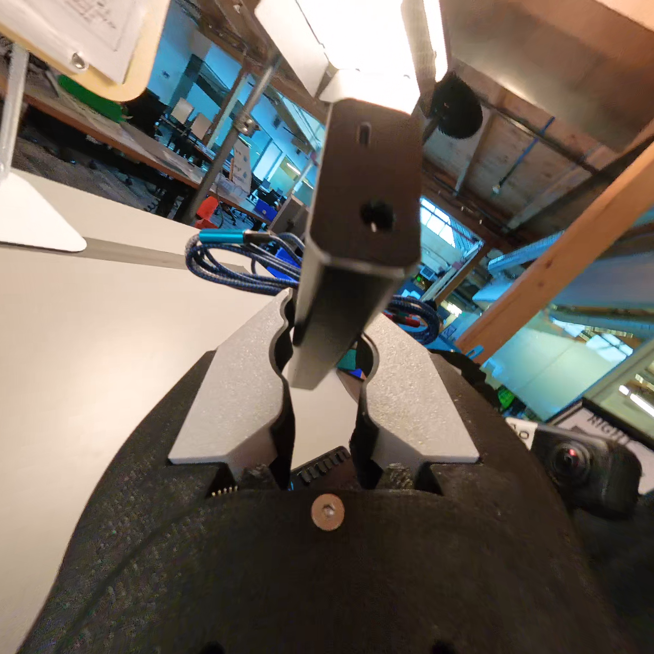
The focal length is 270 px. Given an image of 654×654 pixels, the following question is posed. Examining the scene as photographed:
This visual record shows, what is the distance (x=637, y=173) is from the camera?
53.12 inches

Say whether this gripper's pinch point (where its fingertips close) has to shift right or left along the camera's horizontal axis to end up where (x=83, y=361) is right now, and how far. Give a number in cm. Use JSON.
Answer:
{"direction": "left", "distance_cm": 18.5}

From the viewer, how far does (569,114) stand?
5.318 feet

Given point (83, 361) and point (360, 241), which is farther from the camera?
point (83, 361)

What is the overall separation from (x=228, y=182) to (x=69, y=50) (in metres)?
2.341

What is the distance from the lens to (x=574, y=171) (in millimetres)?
3042

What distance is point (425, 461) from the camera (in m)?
0.063

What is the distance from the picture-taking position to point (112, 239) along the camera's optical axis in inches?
14.71

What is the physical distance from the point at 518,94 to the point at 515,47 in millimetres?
304

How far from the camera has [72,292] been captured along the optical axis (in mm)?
254

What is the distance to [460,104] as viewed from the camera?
1.308 meters

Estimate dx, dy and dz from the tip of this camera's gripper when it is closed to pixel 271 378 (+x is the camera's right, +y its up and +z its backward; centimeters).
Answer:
(-1.7, -3.2, 6.8)

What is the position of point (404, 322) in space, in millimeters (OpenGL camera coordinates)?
(45, 3, -161)

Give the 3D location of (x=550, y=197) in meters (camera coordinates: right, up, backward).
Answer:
(2.980, 1.725, -3.662)

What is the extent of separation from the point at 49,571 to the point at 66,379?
0.376 ft

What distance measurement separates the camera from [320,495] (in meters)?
0.053

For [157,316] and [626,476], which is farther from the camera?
[157,316]

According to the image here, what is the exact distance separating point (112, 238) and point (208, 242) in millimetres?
333

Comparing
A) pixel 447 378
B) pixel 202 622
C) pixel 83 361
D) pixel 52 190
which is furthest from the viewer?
pixel 52 190

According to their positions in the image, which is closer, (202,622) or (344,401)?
(202,622)

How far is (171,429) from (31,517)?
0.441 ft

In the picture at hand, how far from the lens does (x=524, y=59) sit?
168.1 centimetres

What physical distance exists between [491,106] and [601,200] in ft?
7.095

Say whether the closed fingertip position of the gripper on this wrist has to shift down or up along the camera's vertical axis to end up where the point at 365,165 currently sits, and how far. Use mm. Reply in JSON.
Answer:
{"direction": "up", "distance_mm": 18}

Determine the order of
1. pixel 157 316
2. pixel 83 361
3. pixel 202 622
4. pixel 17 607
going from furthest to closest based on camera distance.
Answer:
pixel 157 316 → pixel 83 361 → pixel 17 607 → pixel 202 622

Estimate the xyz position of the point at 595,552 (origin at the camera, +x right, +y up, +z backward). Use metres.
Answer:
(0.266, -0.224, -0.272)

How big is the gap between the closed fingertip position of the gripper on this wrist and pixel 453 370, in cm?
8.2
